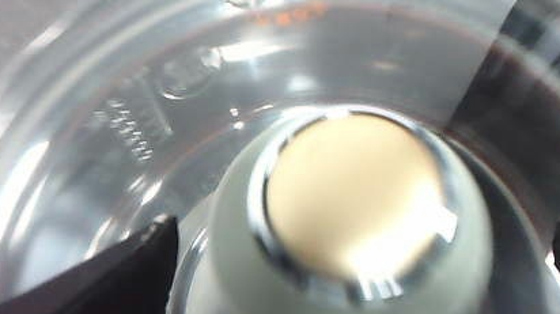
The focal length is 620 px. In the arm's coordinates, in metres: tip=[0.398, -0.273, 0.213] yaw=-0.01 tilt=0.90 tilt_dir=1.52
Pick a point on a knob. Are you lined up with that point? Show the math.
Knob: at (356, 238)
Where the gripper would land if lowered straight down: (369, 238)
Error right in the picture: about -0.002 m
Error up in the picture: about 0.000 m
Picture right, in the arm's axes = (cos(yaw), sin(yaw)) = (cos(-0.01), sin(-0.01)) = (1.000, -0.010)
Picture up, in the arm's axes = (-sin(yaw), cos(yaw)) = (0.010, 1.000)
Move = error right * picture right + error up * picture up = -0.002 * (1.000, -0.010) + 0.000 * (0.010, 1.000) = (-0.002, 0.000) m
New position = tip + move = (0.398, -0.273) + (-0.002, 0.000) = (0.396, -0.273) m
Distance to move = sqrt((-0.002)^2 + 0.000^2) = 0.002 m
Lined up (within 0.02 m)? 0.002 < 0.02, so yes
